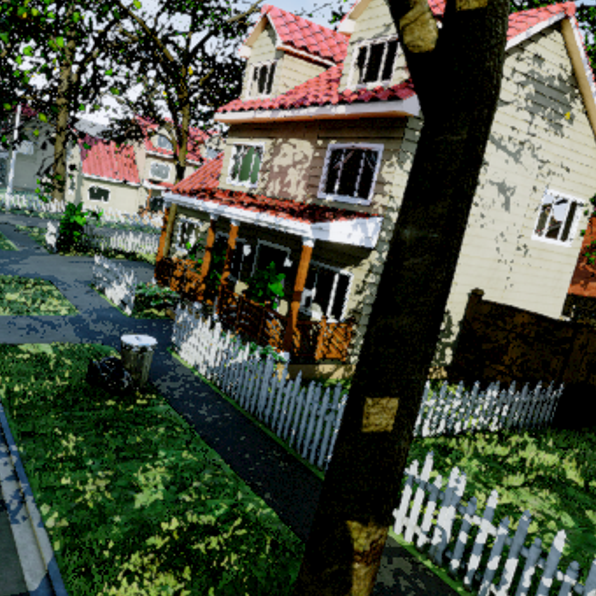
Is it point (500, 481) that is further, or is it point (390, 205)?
point (390, 205)

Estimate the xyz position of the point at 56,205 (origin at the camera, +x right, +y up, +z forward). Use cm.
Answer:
(-1969, 749, 4340)

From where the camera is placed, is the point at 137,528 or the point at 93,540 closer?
the point at 93,540

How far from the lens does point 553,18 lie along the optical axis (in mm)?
14157

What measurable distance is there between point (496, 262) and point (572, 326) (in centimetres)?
305

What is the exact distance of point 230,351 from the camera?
1097 centimetres

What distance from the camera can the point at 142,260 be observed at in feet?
83.8

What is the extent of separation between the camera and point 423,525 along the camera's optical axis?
23.4 ft

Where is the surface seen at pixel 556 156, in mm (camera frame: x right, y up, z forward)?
(6761, 3768, 16092)

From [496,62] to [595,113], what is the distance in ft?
47.1

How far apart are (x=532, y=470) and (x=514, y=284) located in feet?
23.4

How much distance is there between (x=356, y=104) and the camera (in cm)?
1324

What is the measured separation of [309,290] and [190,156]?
31.1 meters

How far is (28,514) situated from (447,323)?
1161cm

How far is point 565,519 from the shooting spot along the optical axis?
29.0 feet

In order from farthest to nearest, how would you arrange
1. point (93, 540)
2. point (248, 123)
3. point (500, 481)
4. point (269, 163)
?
point (248, 123)
point (269, 163)
point (500, 481)
point (93, 540)

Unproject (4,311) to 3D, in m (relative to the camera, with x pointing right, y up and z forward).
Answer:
(-7.51, -0.33, 13.42)

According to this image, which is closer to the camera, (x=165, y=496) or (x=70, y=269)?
(x=165, y=496)

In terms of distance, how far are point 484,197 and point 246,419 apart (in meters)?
8.72

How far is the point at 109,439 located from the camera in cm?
786

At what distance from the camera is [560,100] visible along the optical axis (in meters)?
15.5

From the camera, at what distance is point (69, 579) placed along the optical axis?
17.1 ft

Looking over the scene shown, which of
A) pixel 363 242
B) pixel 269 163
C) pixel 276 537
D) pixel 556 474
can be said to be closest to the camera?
pixel 276 537
